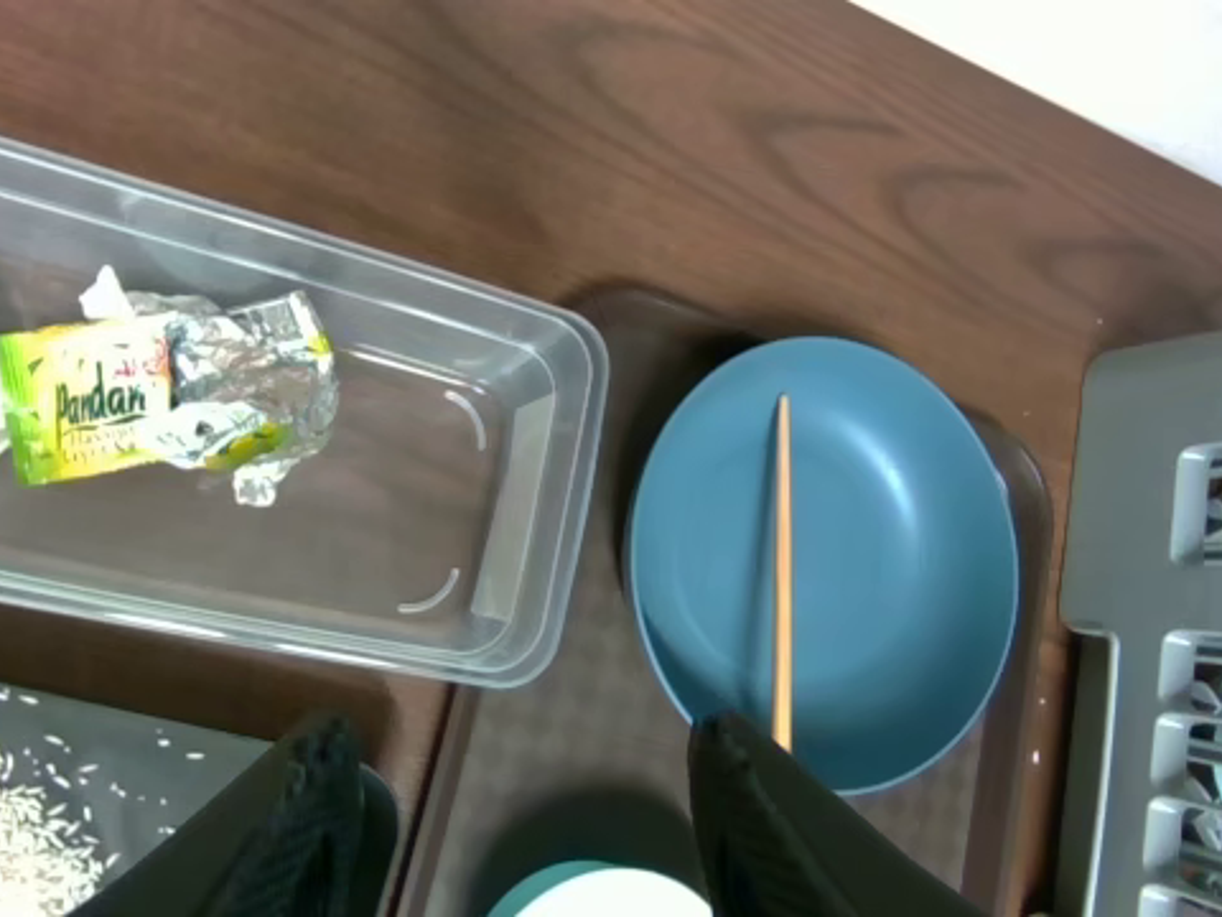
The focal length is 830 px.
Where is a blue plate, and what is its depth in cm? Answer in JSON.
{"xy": [905, 533], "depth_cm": 42.1}
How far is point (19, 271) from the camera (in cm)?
33.2
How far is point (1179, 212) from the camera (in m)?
0.52
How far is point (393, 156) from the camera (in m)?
0.39
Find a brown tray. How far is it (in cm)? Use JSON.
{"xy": [558, 778], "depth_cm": 36.8}
